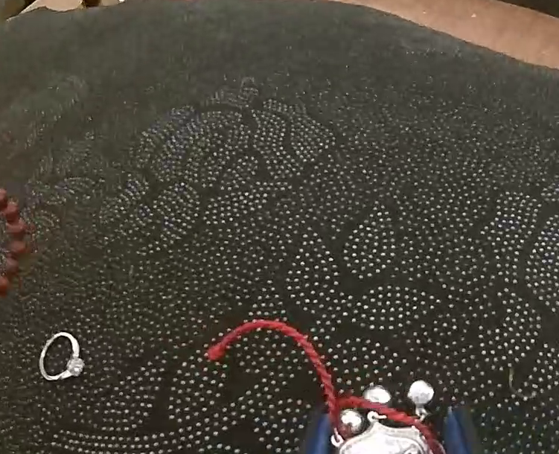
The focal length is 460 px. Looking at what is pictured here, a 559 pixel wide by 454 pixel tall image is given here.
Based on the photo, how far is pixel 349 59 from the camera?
0.228m

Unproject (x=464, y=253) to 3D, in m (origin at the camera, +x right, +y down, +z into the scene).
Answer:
(0.063, 0.008, 0.147)

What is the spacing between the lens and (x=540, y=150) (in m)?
0.172

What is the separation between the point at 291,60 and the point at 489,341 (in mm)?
176

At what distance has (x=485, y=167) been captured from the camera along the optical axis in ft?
0.557

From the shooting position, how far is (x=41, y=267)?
0.182 m

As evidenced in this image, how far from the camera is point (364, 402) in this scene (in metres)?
0.122

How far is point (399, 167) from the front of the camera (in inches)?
6.91

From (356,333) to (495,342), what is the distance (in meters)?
0.044

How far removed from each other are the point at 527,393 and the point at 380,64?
174mm

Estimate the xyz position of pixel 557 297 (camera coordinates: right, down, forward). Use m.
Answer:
(0.092, 0.021, 0.131)

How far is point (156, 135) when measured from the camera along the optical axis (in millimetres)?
216

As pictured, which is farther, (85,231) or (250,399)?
(85,231)

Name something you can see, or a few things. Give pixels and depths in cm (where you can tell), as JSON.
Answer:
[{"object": "thin silver ring", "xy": [61, 357]}, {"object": "tangled red cord", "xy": [321, 371]}, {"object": "round bench", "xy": [463, 182], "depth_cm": 16.7}]

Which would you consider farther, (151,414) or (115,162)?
(115,162)

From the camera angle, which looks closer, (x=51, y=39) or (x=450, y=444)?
(x=450, y=444)

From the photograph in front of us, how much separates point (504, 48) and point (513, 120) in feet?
3.294

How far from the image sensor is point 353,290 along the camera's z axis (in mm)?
146
